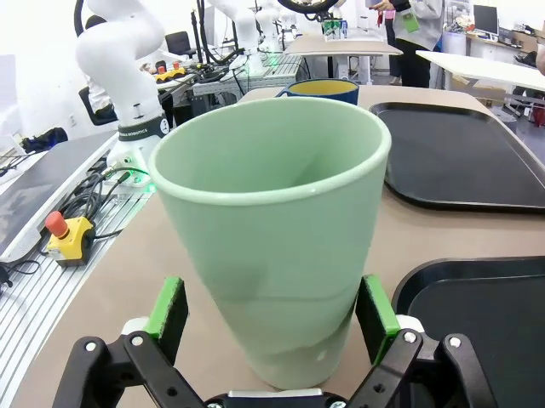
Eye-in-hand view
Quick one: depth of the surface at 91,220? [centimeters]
About 58.7 centimeters
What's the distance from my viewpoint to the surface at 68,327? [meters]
About 0.232 meters
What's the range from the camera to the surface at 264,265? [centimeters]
About 8.5 centimeters
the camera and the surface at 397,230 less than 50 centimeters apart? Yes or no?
Yes
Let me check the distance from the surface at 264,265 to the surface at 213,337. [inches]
About 6.5 inches
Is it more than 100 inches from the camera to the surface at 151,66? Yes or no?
No
